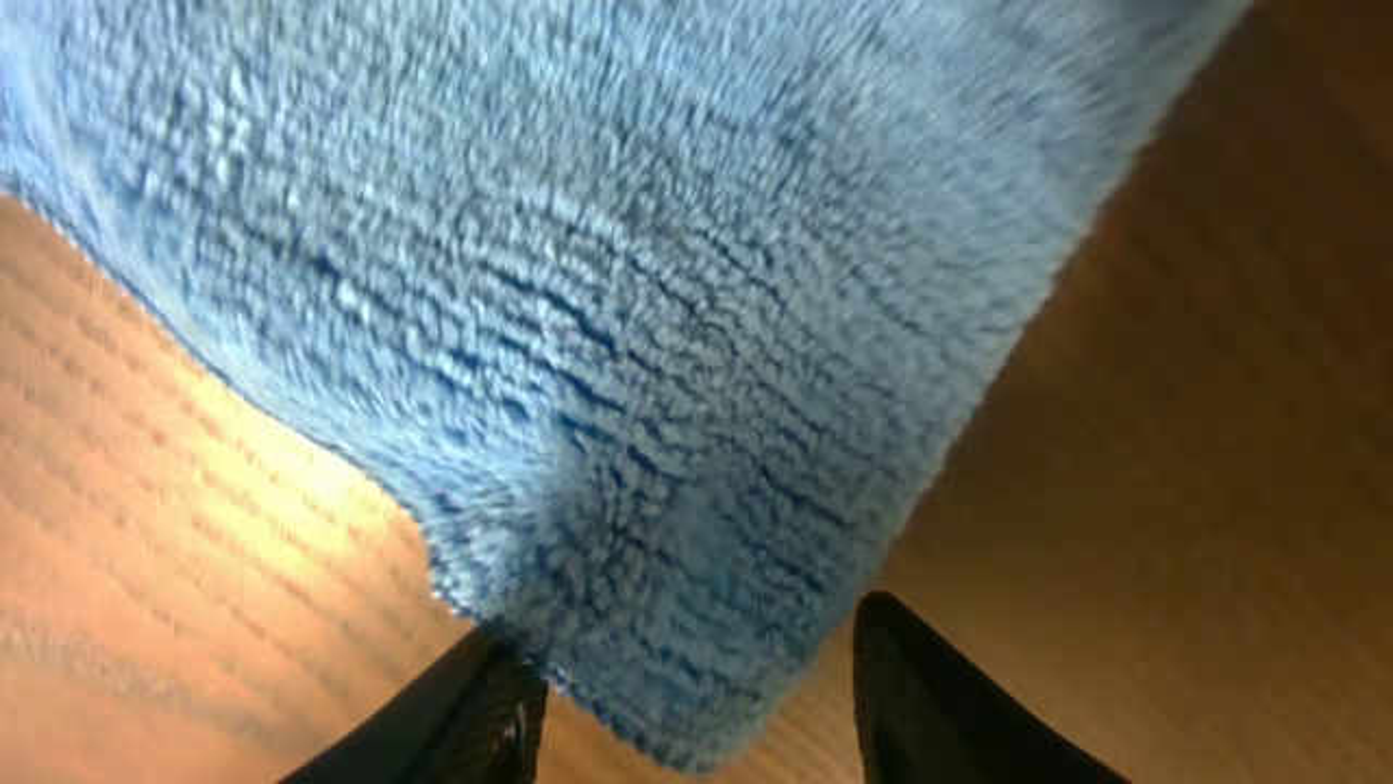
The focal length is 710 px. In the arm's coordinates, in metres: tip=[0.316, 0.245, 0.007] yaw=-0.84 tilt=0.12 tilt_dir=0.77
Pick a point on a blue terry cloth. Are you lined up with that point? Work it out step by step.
Blue terry cloth: pixel (408, 188)
Where the gripper would land: (690, 576)
Gap right in the image ≈ -0.034 m
Gap up in the image ≈ 0.059 m
Image right, in the arm's axes = (cos(yaw), sin(yaw)) = (cos(-0.84), sin(-0.84)) = (0.667, -0.745)
Image up, in the arm's axes = (-sin(yaw), cos(yaw)) = (0.745, 0.667)
Move = gap right × image right + gap up × image up = -0.034 × (0.667, -0.745) + 0.059 × (0.745, 0.667) = (0.021, 0.065) m
Goal = tip + move = (0.316, 0.245) + (0.021, 0.065) = (0.337, 0.310) m
Distance to move = √(0.021² + 0.065²) = 0.068 m
Lined up (within 0.02 m)? 0.068 ≥ 0.02, so no
